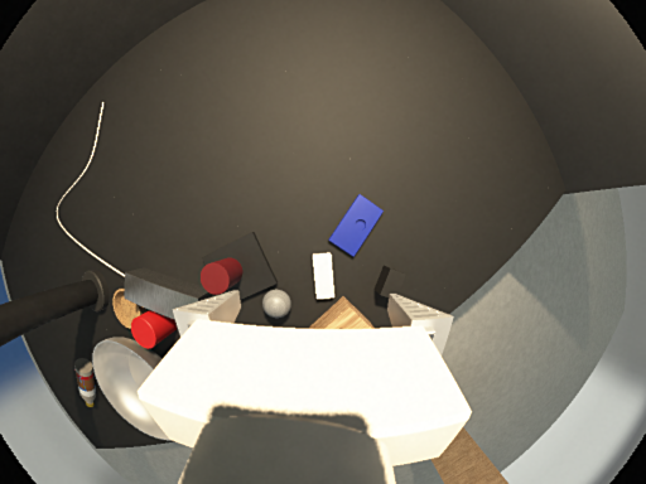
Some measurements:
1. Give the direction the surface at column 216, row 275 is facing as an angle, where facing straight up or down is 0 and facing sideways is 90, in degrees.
0°.
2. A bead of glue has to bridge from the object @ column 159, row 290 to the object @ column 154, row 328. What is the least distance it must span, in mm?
7 mm.
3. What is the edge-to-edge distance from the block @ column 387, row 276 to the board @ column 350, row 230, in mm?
50 mm.
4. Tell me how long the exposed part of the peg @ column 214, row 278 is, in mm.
62 mm.
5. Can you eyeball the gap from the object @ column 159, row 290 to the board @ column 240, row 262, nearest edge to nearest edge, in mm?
11 mm.
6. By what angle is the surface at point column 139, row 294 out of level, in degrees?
0°.
